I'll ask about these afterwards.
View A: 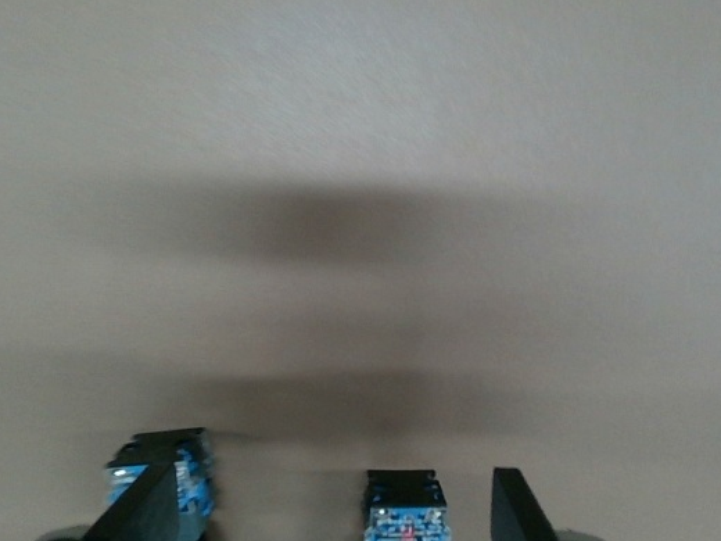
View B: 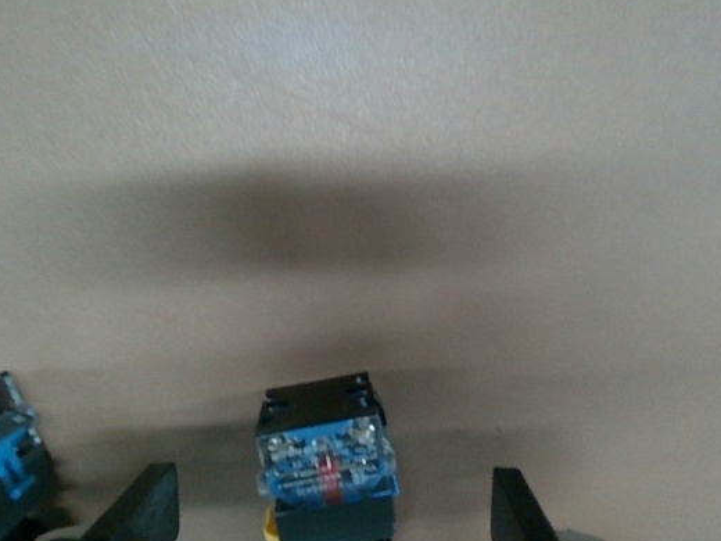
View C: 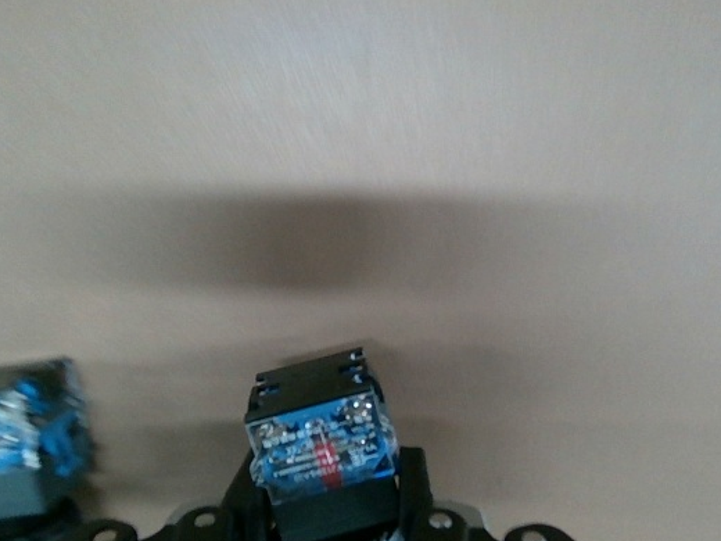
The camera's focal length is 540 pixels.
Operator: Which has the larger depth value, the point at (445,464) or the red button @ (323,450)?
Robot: the point at (445,464)
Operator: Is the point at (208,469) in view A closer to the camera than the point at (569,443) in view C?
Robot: no
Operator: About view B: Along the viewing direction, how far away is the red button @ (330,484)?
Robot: 139 millimeters
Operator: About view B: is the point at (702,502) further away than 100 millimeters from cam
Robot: yes
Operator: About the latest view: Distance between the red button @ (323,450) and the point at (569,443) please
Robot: 98 millimeters
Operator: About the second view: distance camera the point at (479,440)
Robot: 171 millimeters
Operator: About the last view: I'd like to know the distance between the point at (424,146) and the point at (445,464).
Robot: 108 millimeters
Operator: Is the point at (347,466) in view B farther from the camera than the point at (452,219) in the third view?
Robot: no
